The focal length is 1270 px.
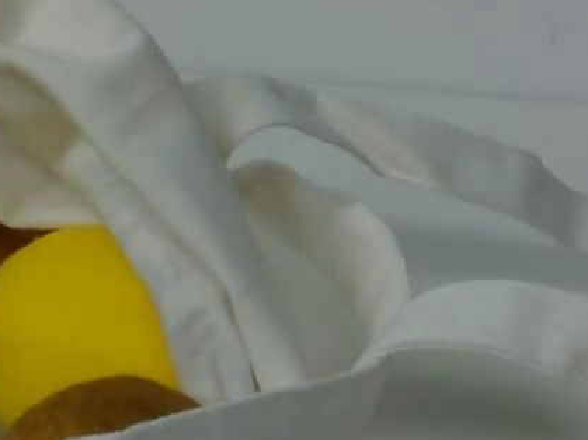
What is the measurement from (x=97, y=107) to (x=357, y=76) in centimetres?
26.3

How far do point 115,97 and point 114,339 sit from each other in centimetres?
6.3

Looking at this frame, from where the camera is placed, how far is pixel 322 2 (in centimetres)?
55.2

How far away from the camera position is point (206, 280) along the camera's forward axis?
326 millimetres

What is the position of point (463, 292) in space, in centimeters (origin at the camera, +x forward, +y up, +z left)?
(30.1, -1.7, -4.0)

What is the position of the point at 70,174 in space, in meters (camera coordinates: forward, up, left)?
(0.356, 0.013, 0.062)

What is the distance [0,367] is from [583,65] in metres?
0.325

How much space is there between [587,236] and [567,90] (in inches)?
5.90

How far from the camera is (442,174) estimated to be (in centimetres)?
40.8

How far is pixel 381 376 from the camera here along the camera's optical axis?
28.3 centimetres

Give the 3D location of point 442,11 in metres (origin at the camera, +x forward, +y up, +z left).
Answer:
(0.555, 0.090, -0.064)

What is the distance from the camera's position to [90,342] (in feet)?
1.093

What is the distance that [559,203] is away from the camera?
1.416 feet

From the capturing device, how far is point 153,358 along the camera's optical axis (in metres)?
0.333

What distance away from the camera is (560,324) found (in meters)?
0.298

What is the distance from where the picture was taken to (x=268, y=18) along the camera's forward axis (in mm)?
557
